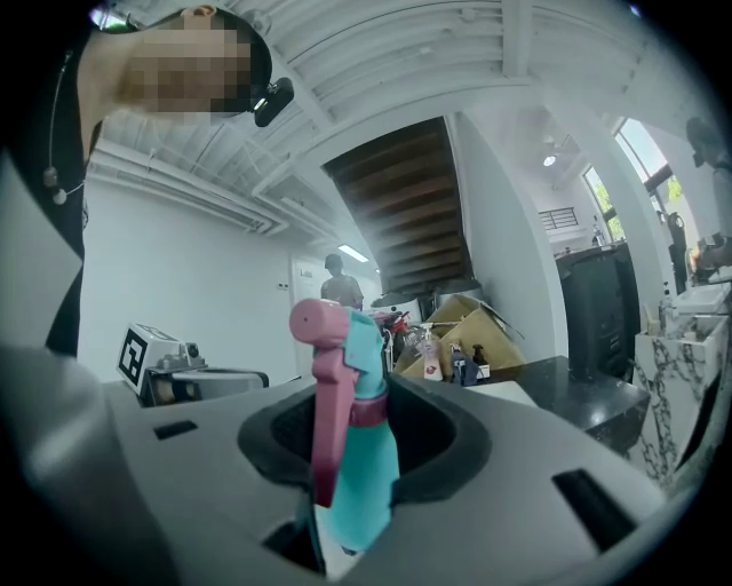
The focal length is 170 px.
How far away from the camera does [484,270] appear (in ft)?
5.811

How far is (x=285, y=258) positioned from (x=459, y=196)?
8.054ft

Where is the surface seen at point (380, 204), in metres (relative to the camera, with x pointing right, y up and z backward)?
(0.150, 0.974, -1.813)

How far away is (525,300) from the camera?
93.5 centimetres

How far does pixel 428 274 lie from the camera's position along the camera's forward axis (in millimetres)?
2492

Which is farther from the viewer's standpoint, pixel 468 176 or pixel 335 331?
pixel 468 176

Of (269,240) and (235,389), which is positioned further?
(269,240)

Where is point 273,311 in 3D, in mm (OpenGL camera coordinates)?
(-1241, -275, -2143)

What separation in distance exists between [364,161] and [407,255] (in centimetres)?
127.1

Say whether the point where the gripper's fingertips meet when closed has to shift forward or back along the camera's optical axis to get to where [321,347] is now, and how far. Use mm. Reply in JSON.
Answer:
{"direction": "back", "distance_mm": 40}

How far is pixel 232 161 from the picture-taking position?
1217 millimetres

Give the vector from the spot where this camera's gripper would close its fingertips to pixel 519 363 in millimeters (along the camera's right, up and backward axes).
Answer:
(661, -255, -459)

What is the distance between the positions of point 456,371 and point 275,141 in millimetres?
2137

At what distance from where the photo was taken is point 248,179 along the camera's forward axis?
148.9 cm

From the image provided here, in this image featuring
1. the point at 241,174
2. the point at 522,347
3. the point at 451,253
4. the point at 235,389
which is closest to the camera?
the point at 235,389

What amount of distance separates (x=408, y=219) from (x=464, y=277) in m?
1.210

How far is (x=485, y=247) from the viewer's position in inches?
62.26

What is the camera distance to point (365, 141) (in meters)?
1.201

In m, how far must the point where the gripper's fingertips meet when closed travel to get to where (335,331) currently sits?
0.059

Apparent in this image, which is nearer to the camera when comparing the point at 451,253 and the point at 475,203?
the point at 475,203

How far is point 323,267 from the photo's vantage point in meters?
3.276

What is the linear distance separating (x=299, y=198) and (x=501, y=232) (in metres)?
2.199

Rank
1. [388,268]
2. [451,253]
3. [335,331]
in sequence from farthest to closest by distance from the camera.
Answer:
1. [388,268]
2. [451,253]
3. [335,331]

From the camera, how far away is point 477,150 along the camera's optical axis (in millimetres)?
1005

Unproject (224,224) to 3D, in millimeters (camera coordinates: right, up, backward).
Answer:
(-1702, 796, -1656)

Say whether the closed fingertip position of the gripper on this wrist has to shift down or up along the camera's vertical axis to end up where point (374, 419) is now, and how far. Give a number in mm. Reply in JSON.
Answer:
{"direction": "down", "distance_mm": 19}

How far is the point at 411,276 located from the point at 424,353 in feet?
6.538
